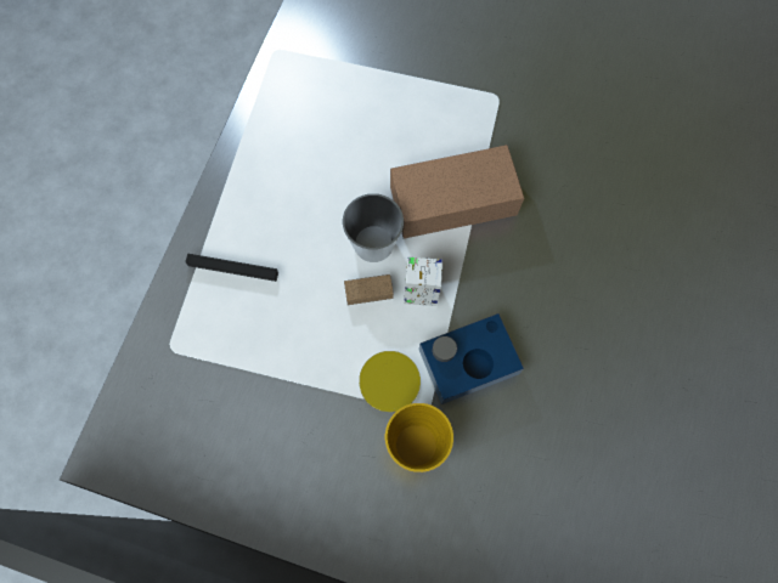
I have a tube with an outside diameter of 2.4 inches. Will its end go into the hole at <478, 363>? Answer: Nope.
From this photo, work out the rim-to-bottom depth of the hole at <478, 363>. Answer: 1.3 inches.
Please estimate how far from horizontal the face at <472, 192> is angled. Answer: 0 degrees.
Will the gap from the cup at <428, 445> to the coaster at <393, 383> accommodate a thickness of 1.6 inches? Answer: Nope.
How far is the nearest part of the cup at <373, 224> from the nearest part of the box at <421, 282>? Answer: 1.2 inches.
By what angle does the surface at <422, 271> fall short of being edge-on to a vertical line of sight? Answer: 90 degrees.
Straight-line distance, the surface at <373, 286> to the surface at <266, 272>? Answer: 6.2 inches.
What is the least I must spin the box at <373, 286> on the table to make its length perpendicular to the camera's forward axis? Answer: 9 degrees.
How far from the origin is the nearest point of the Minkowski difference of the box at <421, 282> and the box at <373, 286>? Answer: 0.6 inches.
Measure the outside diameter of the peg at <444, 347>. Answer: 1.3 inches.
